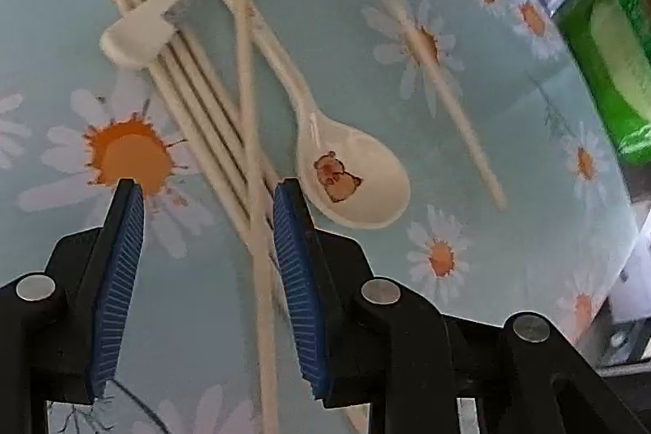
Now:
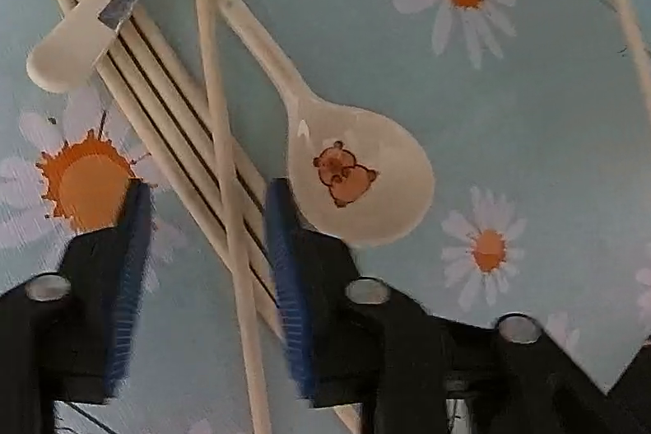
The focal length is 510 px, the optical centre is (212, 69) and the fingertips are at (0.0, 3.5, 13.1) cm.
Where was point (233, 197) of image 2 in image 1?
[257, 186]
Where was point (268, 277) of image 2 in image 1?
[280, 258]
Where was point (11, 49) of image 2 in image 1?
[68, 33]
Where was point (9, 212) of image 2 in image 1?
[54, 176]
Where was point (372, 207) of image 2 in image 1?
[355, 207]
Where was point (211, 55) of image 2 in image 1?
[247, 65]
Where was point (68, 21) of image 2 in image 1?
[135, 13]
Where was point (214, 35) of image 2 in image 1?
[248, 50]
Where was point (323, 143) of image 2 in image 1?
[321, 151]
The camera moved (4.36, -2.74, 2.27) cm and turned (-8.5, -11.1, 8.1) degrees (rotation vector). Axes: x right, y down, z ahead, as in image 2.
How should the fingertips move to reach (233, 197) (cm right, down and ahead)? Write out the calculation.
Same point in image 1: (257, 186)
Lens distortion: small
Without the rotation = (257, 186) rotated by (8.5, 11.1, -8.1) degrees = (369, 97)
Shift in x = 369 − 233 = 136 px
Pixels from centre = 369 − 212 = 157 px
Depth = (focal length × move right − pixels from centre × move ahead) ÷ shift = (510 × 4.36 − 157 × 2.27) ÷ 136 = (2223.6 − 356.39) ÷ 136 = 1867.21 ÷ 136 = 13.7 cm
Right of the camera = (x − centre x) × depth ÷ focal length = (233 − 212) × 13.7 ÷ 510 = 0.6 cm
Down from the camera = (y − centre y) × depth ÷ focal length = (197 − 69) × 13.7 ÷ 510 = 3.4 cm
Offset = (right, down, depth) − fingertips = (0.6, 3.4, 13.7) − (0.0, 3.5, 13.1) = (0.6, -0.1, 0.6) cm
Would closing now pinch that exact spot? maybe
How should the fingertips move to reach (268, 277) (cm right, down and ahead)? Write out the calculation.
Same point in image 1: (280, 258)
Lens distortion: large, but it has little effect on this depth
Without the rotation = (280, 258) rotated by (8.5, 11.1, -8.1) degrees = (401, 165)
Shift in x = 401 − 268 = 133 px
Pixels from centre = 401 − 212 = 189 px
Depth = (focal length × move right − pixels from centre × move ahead) ÷ shift = (510 × 4.36 − 189 × 2.27) ÷ 133 = (2223.6 − 429.03) ÷ 133 = 1794.57 ÷ 133 = 13.5 cm
Right of the camera ≈ 1.6 cm
Down from the camera ≈ 5.9 cm
Offset = (right, down, depth) − fingertips = (1.6, 5.9, 13.5) − (0.0, 3.5, 13.1) = (1.6, 2.4, 0.4) cm
Would closing now pinch that exact spot? no
